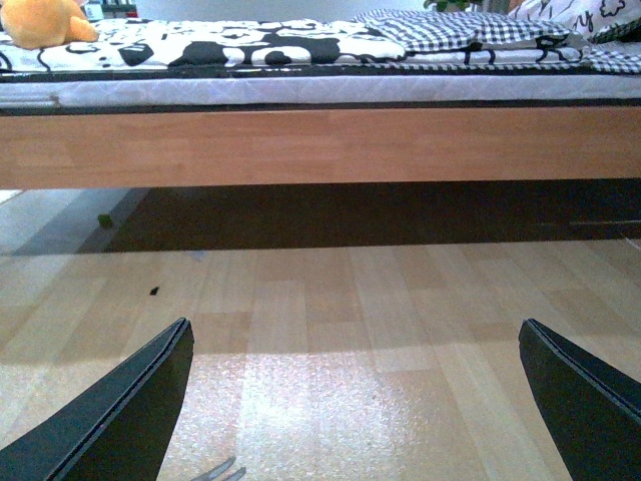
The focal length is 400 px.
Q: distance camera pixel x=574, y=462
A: Depth: 83 millimeters.
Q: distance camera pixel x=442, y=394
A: Depth: 728 millimeters.
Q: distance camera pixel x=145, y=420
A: Depth: 79 millimeters.
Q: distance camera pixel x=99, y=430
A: Depth: 66 millimeters.
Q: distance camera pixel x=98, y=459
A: Depth: 66 millimeters.
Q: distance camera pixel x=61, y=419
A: Depth: 67 millimeters.
